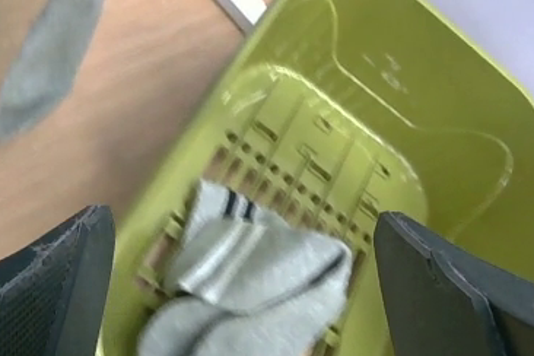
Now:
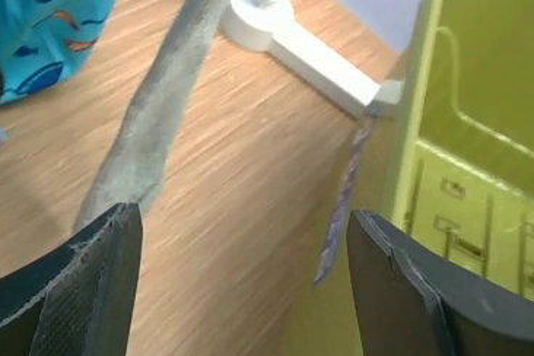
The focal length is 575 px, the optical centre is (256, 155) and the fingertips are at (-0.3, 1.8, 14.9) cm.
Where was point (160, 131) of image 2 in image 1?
[67, 49]
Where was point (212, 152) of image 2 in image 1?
[129, 60]
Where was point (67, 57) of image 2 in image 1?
out of view
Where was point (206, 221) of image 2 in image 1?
[112, 112]
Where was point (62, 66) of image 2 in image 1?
out of view
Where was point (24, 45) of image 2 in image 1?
out of view
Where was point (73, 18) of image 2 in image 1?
out of view
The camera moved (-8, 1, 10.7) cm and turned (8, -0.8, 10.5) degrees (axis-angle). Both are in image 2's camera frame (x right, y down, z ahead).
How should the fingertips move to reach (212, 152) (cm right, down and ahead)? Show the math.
Match in image 1: (129, 60)
Lens distortion: small
With the camera's turn undone = (129, 60) rotated by (-8, 0.8, -10.5) degrees = (131, 164)
Parallax in x = 131 - 212 = -81 px
Pixels from centre = 131 - 256 = -125 px
Depth = (focal length * move right - pixels from centre * move ahead) / parallax = (575 * (-8) - (-125) * 10.7) / (-81) = (-4600 - (-1337.5)) / (-81) = -3262.5 / (-81) = 40.3 cm
Right of the camera = (x - centre x) * depth / focal length = (212 - 256) * 40.3 / 575 = -3.1 cm
Down from the camera = (y - centre y) * depth / focal length = (152 - 155) * 40.3 / 575 = -0.2 cm
Offset = (right, down, depth) - fingertips = (-3.1, -0.2, 40.3) - (-0.3, 1.8, 14.9) = (-2.8, -2.0, 25.4) cm
Between the fingers? no
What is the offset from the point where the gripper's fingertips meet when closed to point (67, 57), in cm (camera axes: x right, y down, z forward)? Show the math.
Match in image 1: out of view, so can't triangulate
Depth ~ 36.6 cm
Right of the camera = (x - centre x) * depth / focal length = (67 - 256) * 36.6 / 575 = -12.0 cm
Down from the camera = (y - centre y) * depth / focal length = (57 - 155) * 36.6 / 575 = -6.2 cm
Offset = (right, down, depth) - fingertips = (-12.0, -6.2, 36.6) - (-0.3, 1.8, 14.9) = (-11.7, -8.0, 21.7) cm
Between the fingers? no
